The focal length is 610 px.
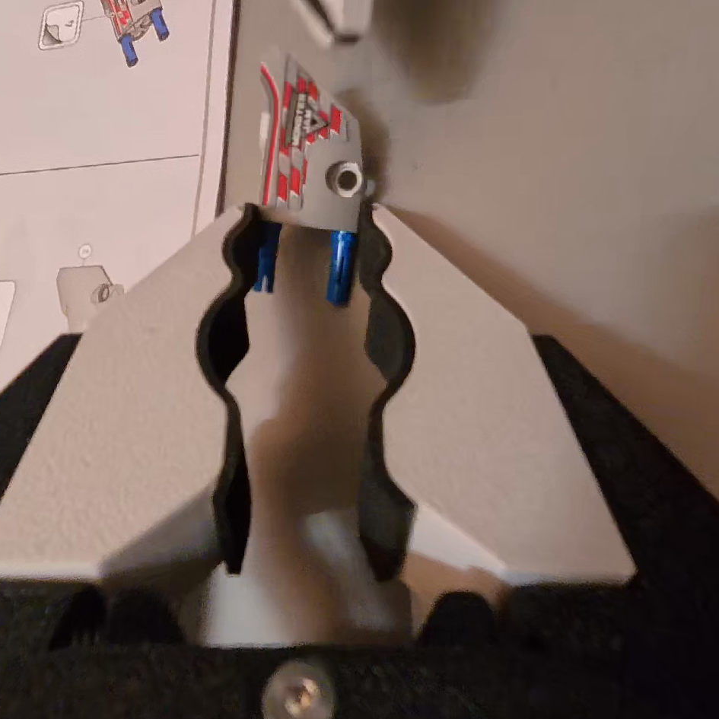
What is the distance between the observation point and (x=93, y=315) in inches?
6.48

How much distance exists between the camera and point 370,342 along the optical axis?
11.1 centimetres

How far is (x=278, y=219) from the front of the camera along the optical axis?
13.6 centimetres

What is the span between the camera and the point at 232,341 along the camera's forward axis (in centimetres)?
10.4

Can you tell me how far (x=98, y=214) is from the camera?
16.8 cm

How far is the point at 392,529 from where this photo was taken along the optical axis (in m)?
0.076

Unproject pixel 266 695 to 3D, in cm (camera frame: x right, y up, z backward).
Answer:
(-0.8, -2.7, -5.4)

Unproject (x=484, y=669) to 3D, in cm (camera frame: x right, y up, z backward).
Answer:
(1.0, -2.5, -5.7)

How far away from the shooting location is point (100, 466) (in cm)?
7.4

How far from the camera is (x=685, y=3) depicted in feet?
0.458

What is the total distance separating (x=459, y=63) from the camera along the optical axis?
0.492 ft
